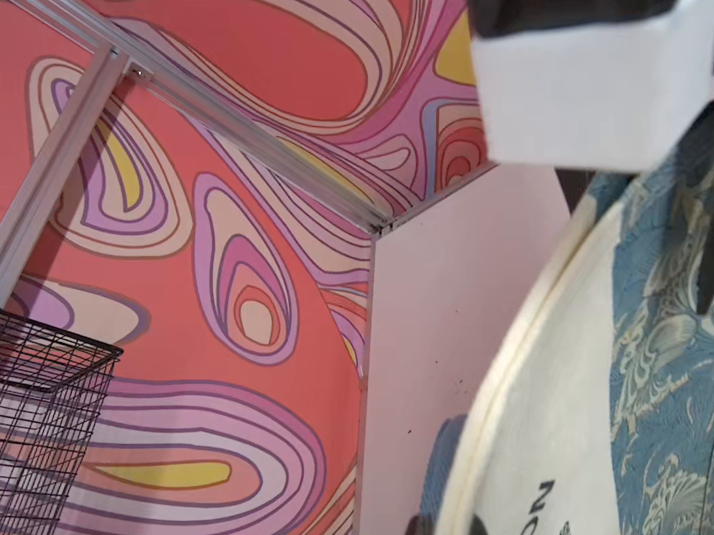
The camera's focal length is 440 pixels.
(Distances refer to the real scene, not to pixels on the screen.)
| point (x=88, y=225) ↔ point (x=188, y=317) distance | 146 mm. |
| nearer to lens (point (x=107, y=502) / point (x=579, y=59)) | Point (x=579, y=59). |
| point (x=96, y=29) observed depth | 652 mm. |
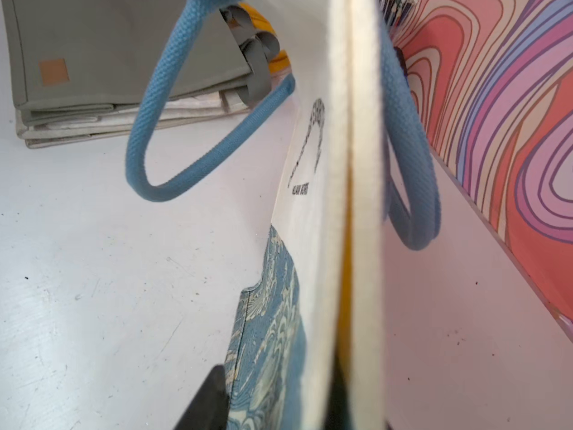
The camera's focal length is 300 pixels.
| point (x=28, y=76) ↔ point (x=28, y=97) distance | 38 mm. |
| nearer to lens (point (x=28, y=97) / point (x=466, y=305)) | Point (x=28, y=97). |
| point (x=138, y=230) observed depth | 393 mm. |
